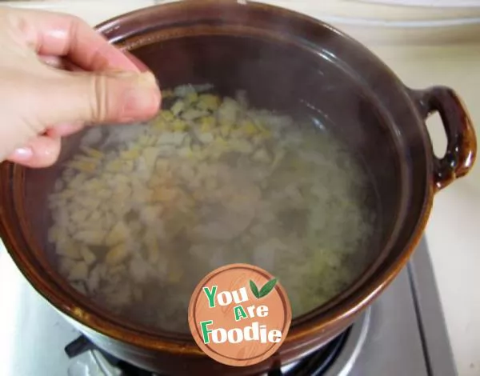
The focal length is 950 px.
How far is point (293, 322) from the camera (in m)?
0.515
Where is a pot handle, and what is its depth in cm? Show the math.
Location: (454, 132)
Opposite edges: (439, 86), (459, 177)
Size in pixels = √((459 − 439)² + (177 − 86)²) = 93 px
Physical size ≈ 5.5 cm
Distance = focal length × physical size / size in pixels = 950 × 5.5 / 93 = 56.2 cm
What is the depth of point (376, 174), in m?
0.651
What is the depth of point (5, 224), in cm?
54.7
